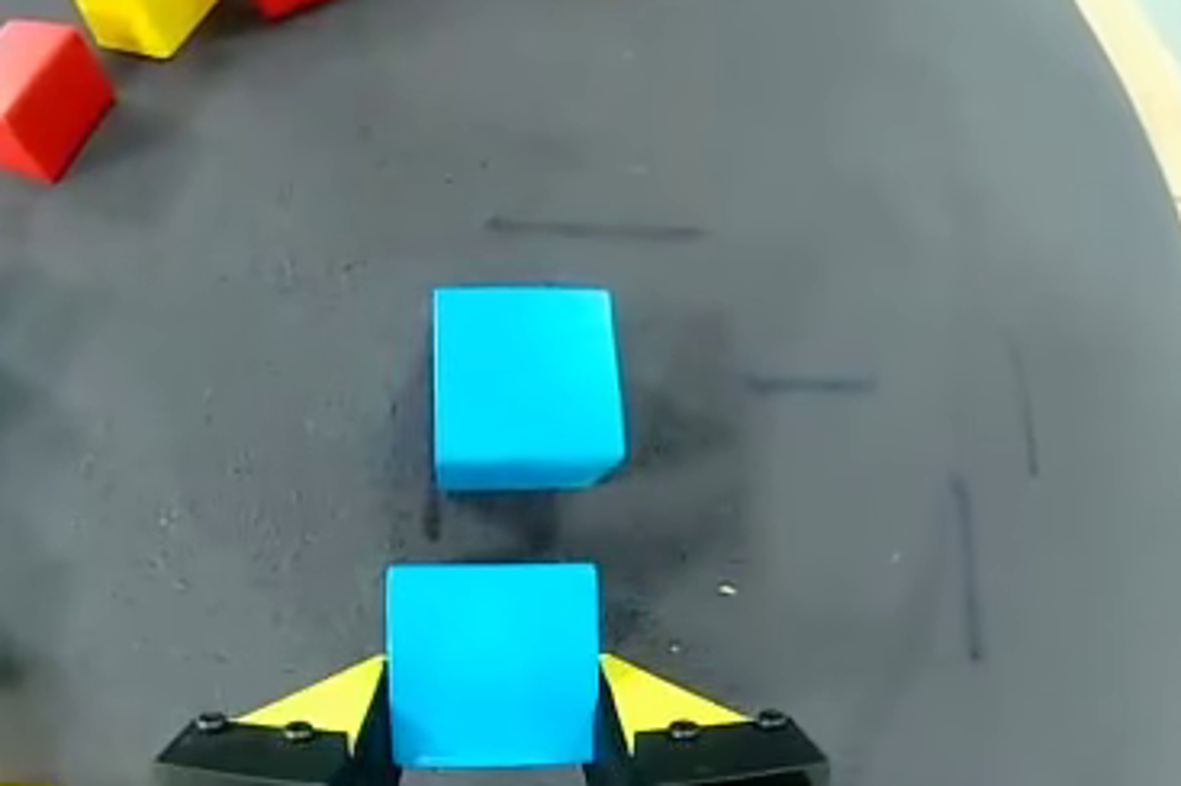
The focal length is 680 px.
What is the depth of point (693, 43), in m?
0.171
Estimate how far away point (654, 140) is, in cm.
15.9
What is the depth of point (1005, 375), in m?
0.156
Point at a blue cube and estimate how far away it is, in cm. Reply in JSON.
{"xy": [490, 665], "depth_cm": 9.2}
